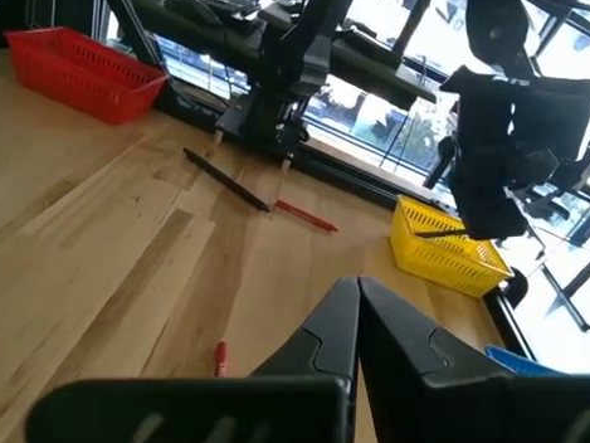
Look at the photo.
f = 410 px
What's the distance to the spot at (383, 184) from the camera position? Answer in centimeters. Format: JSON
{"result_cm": 68.9}
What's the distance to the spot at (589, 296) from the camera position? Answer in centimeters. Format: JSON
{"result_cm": 299.6}
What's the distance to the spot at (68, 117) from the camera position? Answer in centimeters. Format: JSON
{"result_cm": 48.9}
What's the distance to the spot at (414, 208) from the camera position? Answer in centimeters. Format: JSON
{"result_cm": 57.1}
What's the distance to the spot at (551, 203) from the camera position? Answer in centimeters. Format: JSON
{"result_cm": 326.8}
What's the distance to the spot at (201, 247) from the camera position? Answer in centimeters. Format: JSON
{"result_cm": 39.5}
